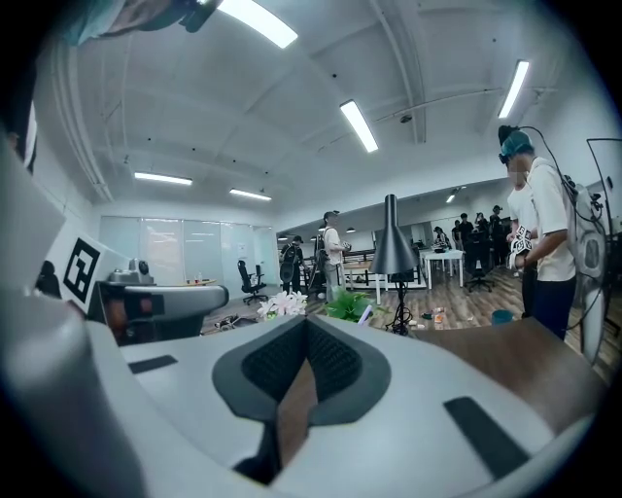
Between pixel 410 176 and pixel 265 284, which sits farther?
pixel 265 284

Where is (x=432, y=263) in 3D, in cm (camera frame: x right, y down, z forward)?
(407.7, 55.1, 408.9)

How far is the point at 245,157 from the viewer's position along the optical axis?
321.9 centimetres

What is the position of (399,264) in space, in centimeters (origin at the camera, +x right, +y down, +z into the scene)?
(23.4, 4.6, 35.3)

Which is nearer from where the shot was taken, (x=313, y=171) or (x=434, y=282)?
(x=434, y=282)

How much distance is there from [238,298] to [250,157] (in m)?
3.993

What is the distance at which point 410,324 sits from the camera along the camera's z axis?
159.1cm

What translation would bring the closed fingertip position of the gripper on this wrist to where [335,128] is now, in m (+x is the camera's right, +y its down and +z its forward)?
(0.530, -2.562, 2.515)

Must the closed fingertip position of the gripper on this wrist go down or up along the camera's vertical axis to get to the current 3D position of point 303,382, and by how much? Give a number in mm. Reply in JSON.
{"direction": "down", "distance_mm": 308}

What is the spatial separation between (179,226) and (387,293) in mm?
5452

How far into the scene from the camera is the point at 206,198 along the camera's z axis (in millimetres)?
3764

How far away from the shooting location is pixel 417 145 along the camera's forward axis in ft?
8.584

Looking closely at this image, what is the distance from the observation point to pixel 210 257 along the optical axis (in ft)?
12.126

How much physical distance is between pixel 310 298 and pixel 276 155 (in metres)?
3.658

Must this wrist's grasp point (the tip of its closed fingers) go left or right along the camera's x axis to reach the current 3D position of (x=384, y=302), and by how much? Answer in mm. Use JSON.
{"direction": "right", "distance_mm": 1392}

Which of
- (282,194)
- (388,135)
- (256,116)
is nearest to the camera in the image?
(256,116)

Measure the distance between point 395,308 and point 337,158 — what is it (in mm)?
3800

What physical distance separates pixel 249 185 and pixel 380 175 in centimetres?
395.2

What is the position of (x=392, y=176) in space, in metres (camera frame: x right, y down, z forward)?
(1.947, -1.688, 3.086)

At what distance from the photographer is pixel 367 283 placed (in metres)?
3.451

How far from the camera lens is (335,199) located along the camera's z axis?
4039 mm

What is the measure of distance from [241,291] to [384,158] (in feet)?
18.045

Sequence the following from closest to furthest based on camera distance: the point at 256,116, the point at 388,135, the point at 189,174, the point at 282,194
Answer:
the point at 256,116 → the point at 388,135 → the point at 189,174 → the point at 282,194

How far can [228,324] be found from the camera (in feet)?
6.530

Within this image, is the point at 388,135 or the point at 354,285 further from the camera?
the point at 354,285

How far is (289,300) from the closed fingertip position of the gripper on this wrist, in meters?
0.460

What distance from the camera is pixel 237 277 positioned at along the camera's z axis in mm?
4237
